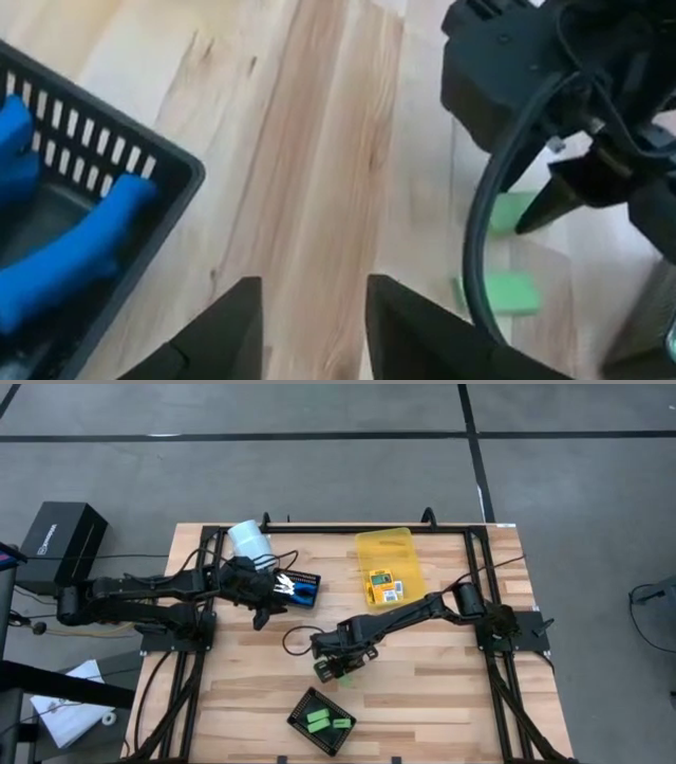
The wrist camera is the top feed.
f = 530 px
**Question:** Give me the depth of the black tray located at (131, 157).
**Answer:** roughly 8 inches

**Question:** Not the pixel distance, the real one: how far is the spot at pixel (31, 187) from the spot at pixel (324, 39)?
**Answer:** roughly 8 inches

**Question:** I'm checking: the spot at pixel (5, 190) further than 4 inches from the camera?
**Answer:** yes

**Question:** What distance is there between the black tray located at (131, 157) and the spot at pixel (526, 26)?
**Answer:** roughly 7 inches

**Question:** what is the distance from camera to the spot at pixel (324, 39) minus the distance to the spot at pixel (526, 26)
**Answer:** roughly 4 inches

